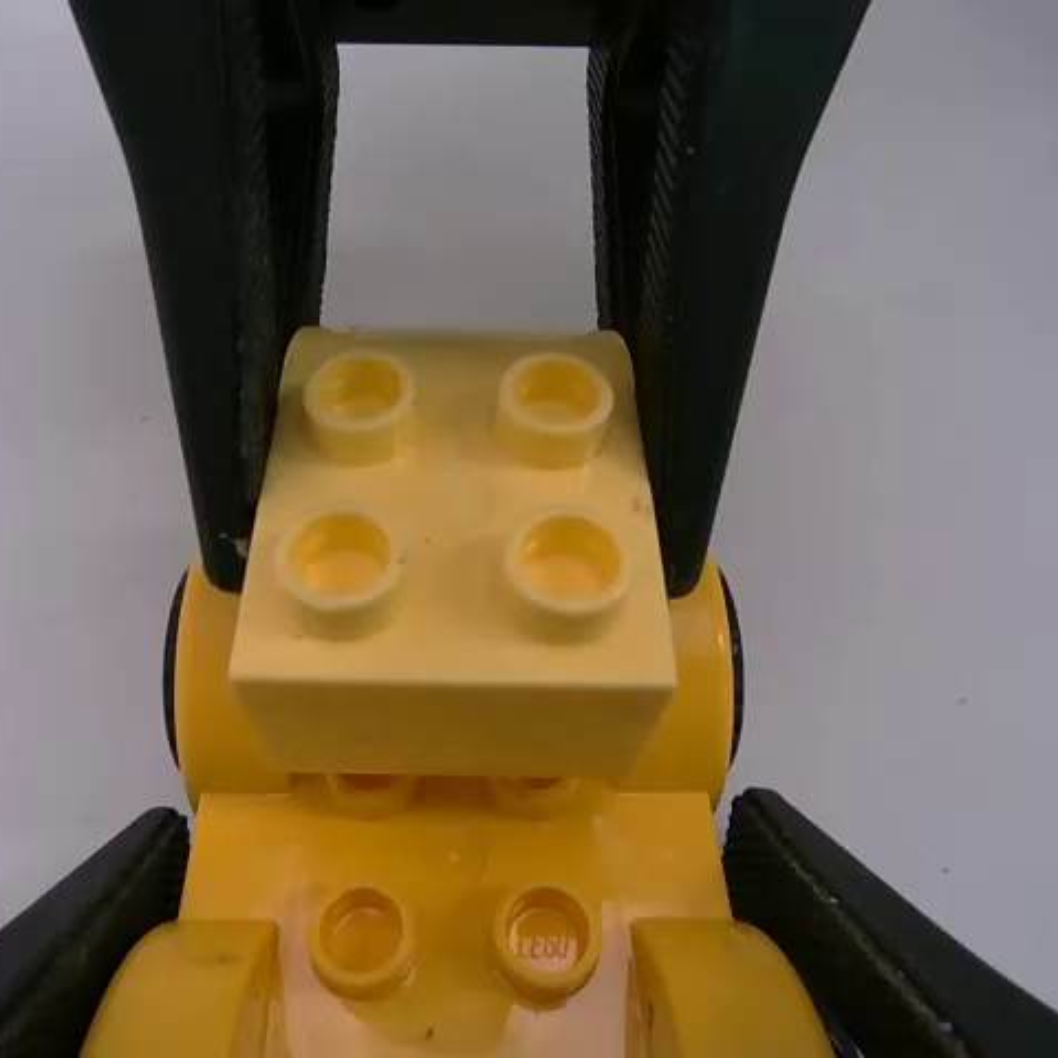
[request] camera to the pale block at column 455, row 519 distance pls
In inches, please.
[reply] 2.8
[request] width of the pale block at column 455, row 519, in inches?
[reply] 1.3
